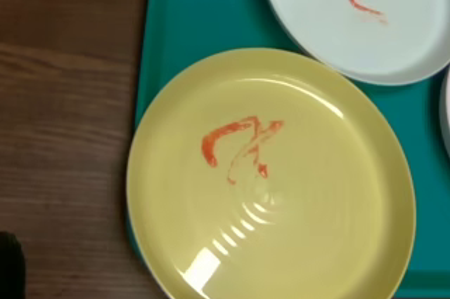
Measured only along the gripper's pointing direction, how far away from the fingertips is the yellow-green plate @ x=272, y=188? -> Around 6.6 inches
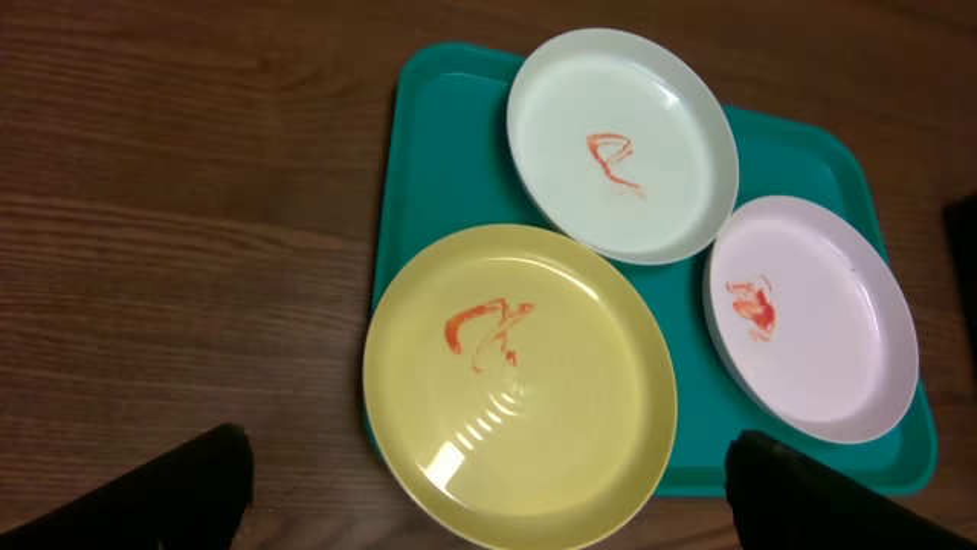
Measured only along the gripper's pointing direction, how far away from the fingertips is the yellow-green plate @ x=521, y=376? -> Around 6.6 inches
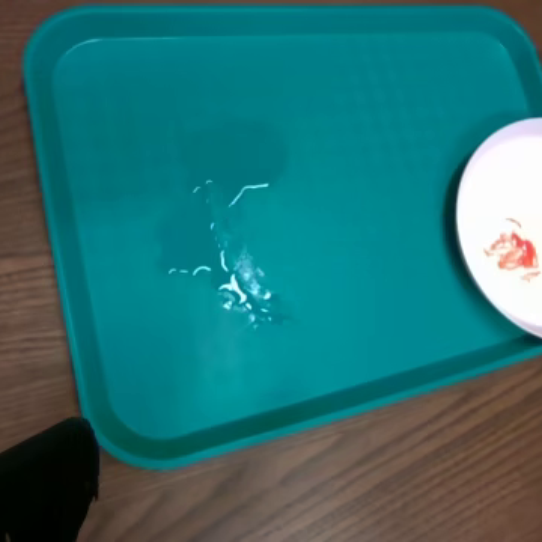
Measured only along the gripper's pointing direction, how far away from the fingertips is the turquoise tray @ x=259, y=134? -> Around 11.6 inches
